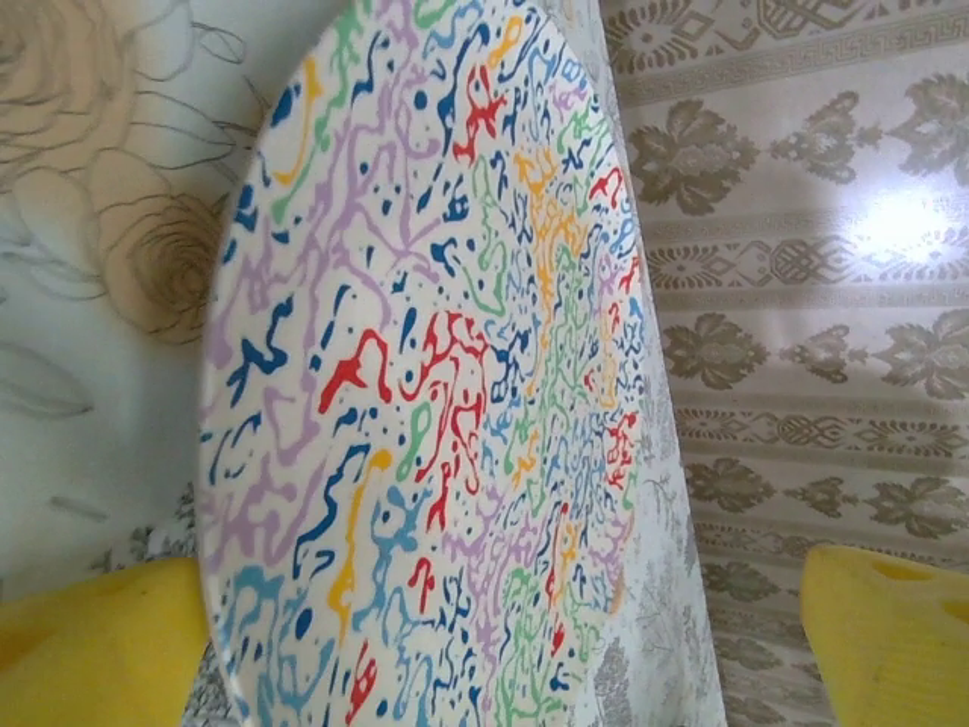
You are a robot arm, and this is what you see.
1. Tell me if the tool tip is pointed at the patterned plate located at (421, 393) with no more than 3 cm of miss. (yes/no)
Yes.
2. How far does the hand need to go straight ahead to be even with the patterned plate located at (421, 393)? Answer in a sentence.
The remaining forward travel before the fingers are even with the patterned plate located at (421, 393) is 0.065 m.
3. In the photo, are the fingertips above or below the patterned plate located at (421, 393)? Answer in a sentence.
The fingertips appear below the patterned plate located at (421, 393) in the photo.
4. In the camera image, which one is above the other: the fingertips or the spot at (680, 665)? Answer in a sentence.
In the camera image, the fingertips are above the spot at (680, 665).
